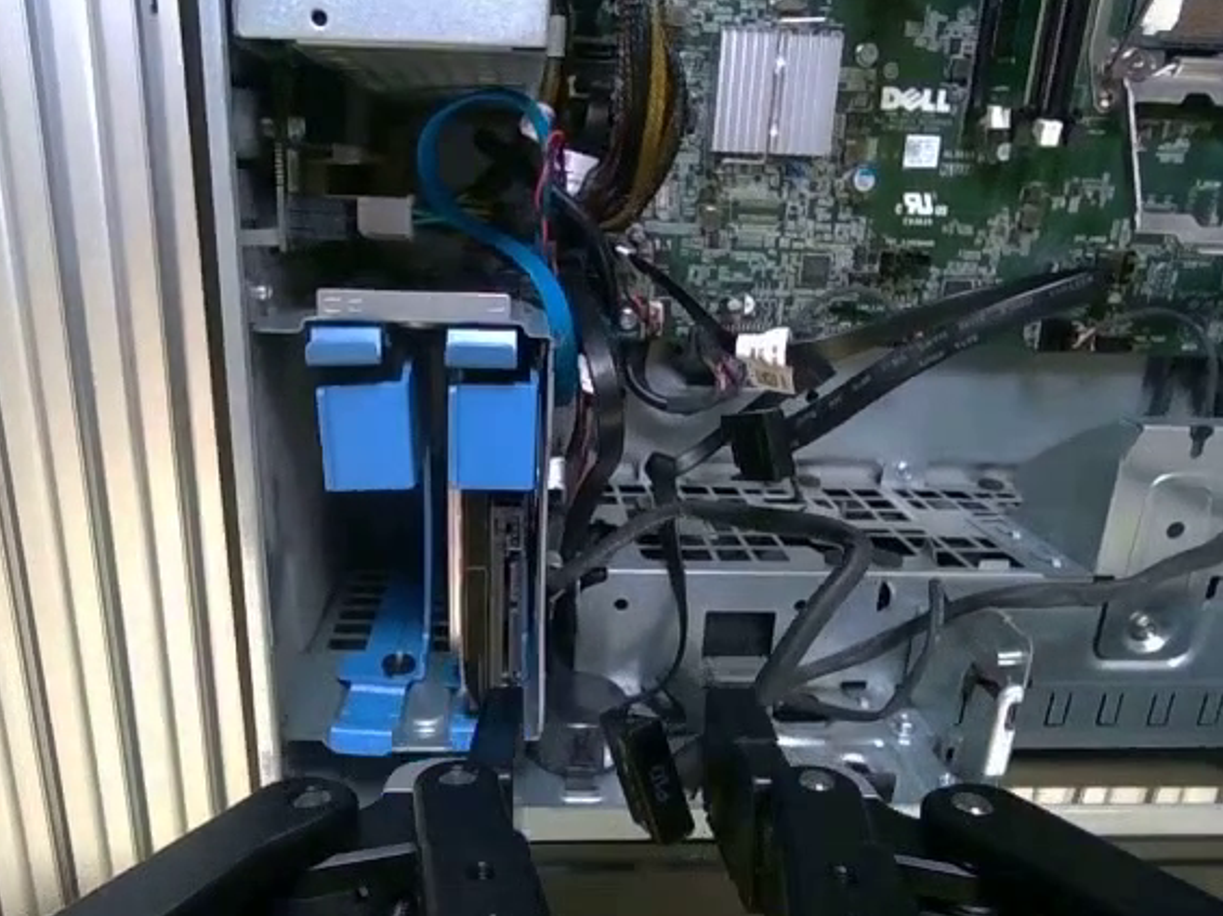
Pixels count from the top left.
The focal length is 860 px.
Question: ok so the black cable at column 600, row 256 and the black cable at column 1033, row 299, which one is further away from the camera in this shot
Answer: The black cable at column 1033, row 299

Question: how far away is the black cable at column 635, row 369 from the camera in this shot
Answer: 342 mm

